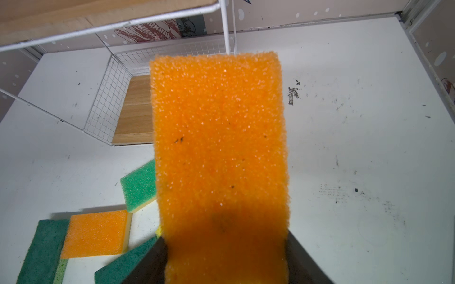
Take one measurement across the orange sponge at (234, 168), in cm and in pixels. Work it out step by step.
Actual span: about 6.6 cm
Edges: (156, 173), (287, 166)
Span in pixels = sqrt((287 - 156)^2 + (173 - 166)^2) = 131 px
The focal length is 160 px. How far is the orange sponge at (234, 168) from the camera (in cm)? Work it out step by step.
Distance = focal length * actual span / span in pixels = 160 * 6.6 / 131 = 8.1 cm
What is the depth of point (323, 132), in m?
0.329
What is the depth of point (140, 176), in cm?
32.4
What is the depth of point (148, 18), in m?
0.132
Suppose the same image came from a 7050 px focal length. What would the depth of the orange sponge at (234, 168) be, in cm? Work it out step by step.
Distance = focal length * actual span / span in pixels = 7050 * 6.6 / 131 = 355.2 cm
